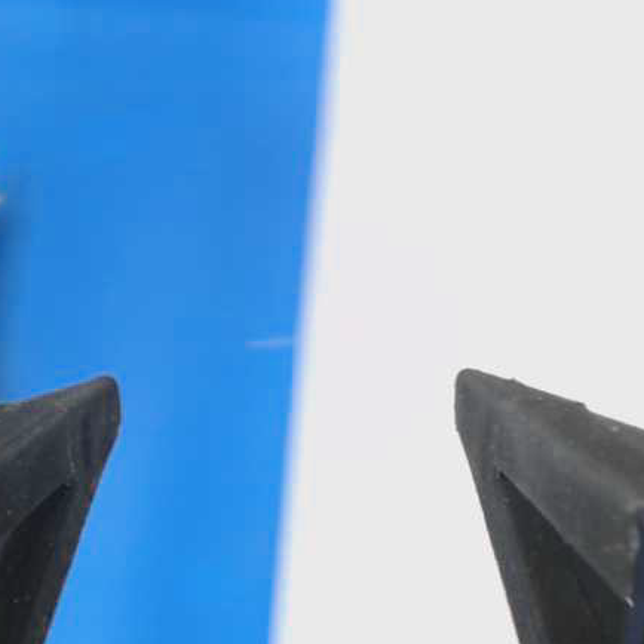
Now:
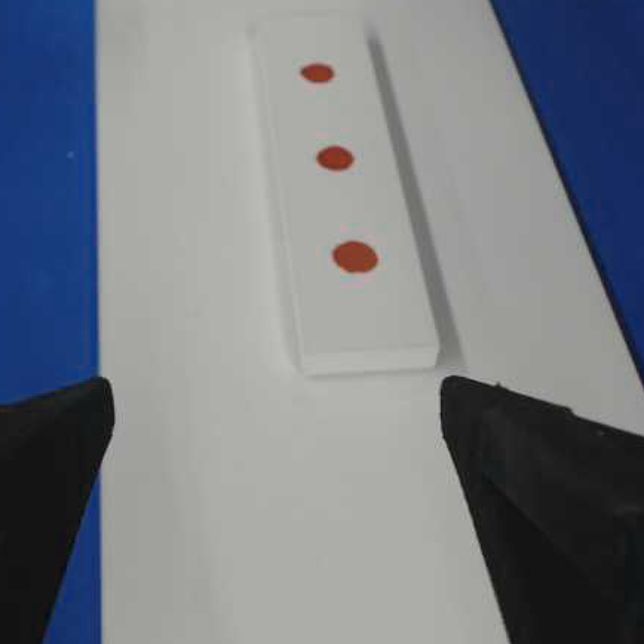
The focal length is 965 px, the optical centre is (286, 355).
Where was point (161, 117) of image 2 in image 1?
[408, 262]
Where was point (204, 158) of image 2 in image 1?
[473, 352]
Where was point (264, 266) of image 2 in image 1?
hidden
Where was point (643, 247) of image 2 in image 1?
out of view
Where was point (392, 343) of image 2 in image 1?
out of view
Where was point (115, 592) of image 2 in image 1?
out of view
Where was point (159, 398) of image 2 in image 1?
out of view
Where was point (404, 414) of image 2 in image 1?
out of view
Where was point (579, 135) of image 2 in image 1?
out of view
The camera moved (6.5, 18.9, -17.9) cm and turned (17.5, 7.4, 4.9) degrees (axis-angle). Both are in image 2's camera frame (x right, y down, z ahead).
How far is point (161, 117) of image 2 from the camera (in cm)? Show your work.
Same point in image 1: (408, 262)
Lens distortion: small
Without the rotation = (408, 262) rotated by (-17.5, -7.4, -4.9) degrees = (287, 555)
Shift in y = 555 - 117 = 438 px
Pixels from centre = 555 - 355 = 200 px
Depth = (focal length × move down - pixels from centre × move ahead) / shift = (965 × 18.9 - 200 × (-17.9)) / 438 = (18238.5 - (-3580)) / 438 = 21818.5 / 438 = 49.8 cm
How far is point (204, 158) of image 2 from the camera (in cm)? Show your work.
Same point in image 1: (473, 352)
Lens distortion: small
Without the rotation = (473, 352) rotated by (-17.5, -7.4, -4.9) degrees = (363, 642)
Shift in y = 642 - 158 = 484 px
Pixels from centre = 642 - 355 = 287 px
Depth = (focal length × move down - pixels from centre × move ahead) / shift = (965 × 18.9 - 287 × (-17.9)) / 484 = (18238.5 - (-5137.3)) / 484 = 23375.8 / 484 = 48.3 cm
